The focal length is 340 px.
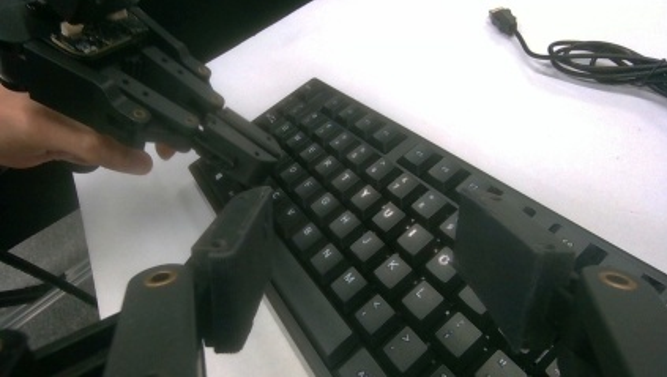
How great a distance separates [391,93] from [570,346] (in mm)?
239

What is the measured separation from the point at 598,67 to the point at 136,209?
347 millimetres

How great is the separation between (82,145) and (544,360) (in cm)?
22.9

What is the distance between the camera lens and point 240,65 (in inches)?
15.33

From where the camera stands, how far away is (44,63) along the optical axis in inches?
5.73

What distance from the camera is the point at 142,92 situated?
0.548ft

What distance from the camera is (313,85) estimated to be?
28.0cm

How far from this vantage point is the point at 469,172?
0.598 ft

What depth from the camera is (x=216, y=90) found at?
365mm

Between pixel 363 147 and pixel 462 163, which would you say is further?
pixel 363 147

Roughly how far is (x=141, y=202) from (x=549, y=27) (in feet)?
1.19

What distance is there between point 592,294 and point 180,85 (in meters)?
0.20

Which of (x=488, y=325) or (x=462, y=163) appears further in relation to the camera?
(x=462, y=163)

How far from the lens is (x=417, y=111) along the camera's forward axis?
0.26 m

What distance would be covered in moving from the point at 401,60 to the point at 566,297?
0.906 ft

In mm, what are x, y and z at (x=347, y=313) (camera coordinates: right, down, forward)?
(6, 57, 156)

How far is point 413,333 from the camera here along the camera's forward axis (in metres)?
0.14

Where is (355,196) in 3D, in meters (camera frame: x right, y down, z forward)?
(0.012, 0.004, 0.192)

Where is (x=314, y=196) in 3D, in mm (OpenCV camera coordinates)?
(-11, 5, 204)

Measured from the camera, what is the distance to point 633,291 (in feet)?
0.20

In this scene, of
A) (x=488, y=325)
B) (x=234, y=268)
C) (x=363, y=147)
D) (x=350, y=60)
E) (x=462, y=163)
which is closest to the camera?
(x=234, y=268)

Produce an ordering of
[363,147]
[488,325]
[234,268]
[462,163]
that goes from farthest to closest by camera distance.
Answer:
[363,147]
[462,163]
[488,325]
[234,268]

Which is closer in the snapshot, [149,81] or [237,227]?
[237,227]
